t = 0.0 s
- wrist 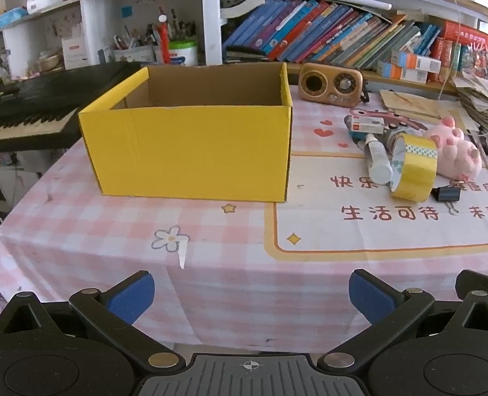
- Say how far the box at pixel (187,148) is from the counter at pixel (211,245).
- 10.5 cm
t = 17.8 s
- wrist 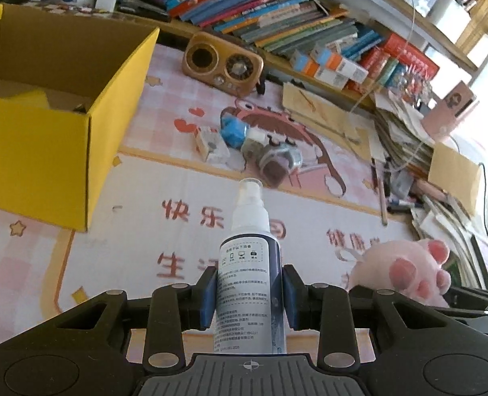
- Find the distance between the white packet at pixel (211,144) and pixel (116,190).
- 13.3 cm
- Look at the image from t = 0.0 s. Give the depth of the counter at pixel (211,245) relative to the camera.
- 29.9 cm
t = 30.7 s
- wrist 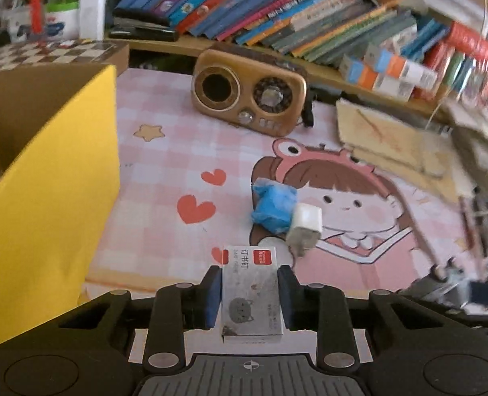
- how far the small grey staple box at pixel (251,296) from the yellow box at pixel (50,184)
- 11.2 cm
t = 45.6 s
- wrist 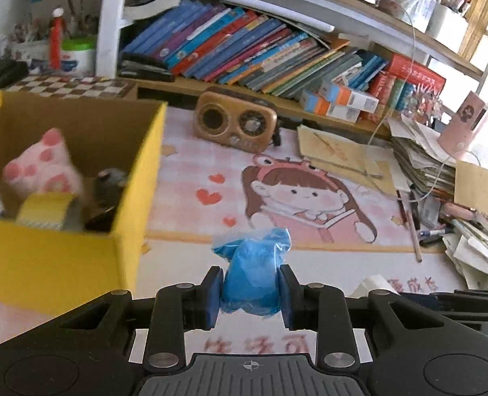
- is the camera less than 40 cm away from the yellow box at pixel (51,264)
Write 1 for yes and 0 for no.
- 1
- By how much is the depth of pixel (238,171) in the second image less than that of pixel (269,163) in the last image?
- 14.0 cm
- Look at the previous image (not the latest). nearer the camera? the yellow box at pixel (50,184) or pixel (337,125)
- the yellow box at pixel (50,184)
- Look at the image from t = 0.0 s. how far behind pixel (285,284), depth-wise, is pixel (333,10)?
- 39.7 cm
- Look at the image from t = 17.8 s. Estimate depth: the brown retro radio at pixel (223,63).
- 47.2 cm
